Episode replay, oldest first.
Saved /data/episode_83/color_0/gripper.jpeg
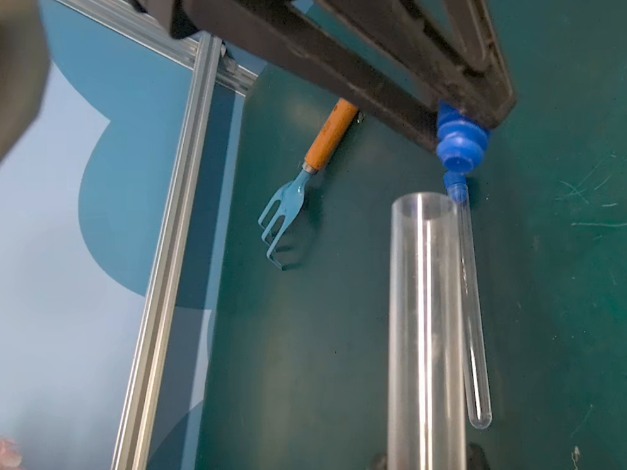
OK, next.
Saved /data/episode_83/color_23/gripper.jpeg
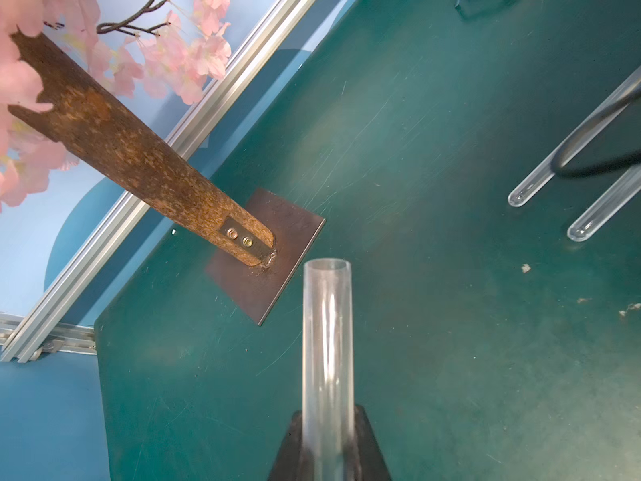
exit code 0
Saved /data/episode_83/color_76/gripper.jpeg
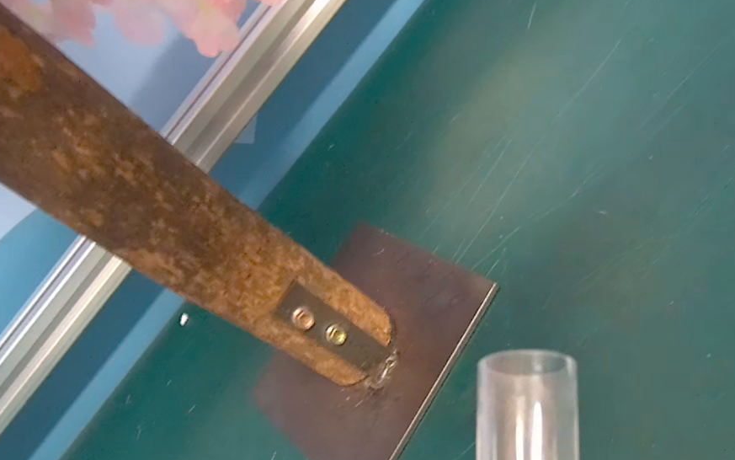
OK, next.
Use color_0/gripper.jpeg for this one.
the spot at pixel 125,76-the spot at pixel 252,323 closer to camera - The spot at pixel 252,323
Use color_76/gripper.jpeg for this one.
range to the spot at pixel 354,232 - 415 millimeters
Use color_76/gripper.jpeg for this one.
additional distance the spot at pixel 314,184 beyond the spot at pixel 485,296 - 172 millimeters
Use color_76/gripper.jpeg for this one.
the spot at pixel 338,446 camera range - 328 millimeters
